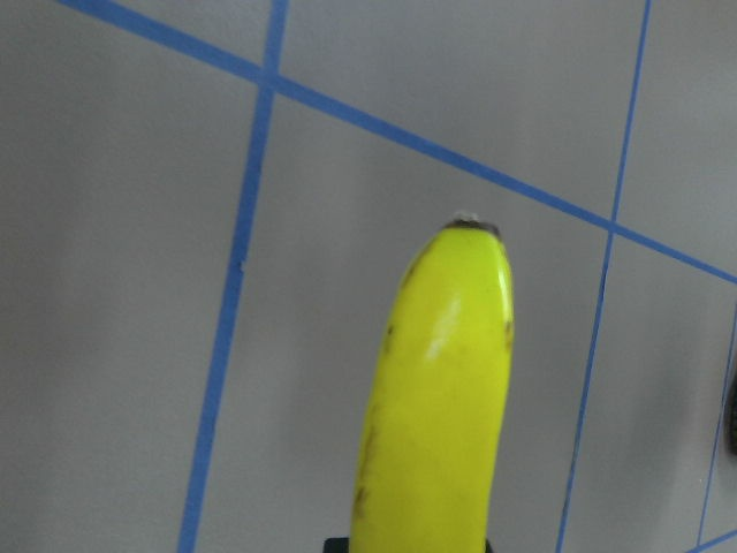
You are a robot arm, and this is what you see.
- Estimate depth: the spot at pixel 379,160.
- 350 millimetres
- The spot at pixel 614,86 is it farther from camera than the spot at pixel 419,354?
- yes
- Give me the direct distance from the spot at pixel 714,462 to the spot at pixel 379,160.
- 759 millimetres
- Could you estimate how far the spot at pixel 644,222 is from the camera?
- 582 millimetres
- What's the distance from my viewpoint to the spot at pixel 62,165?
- 240 millimetres
